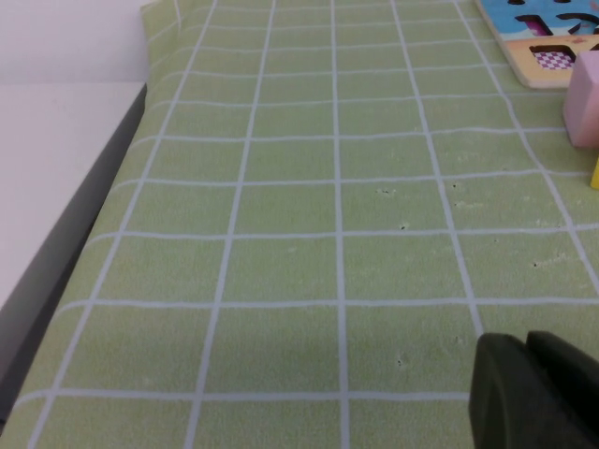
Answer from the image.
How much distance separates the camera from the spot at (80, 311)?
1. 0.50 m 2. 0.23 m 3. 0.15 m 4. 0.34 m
2
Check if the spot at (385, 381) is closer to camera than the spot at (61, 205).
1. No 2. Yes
2
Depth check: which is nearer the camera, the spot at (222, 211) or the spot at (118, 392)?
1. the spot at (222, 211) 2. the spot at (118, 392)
2
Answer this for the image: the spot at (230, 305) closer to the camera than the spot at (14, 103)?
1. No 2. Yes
2
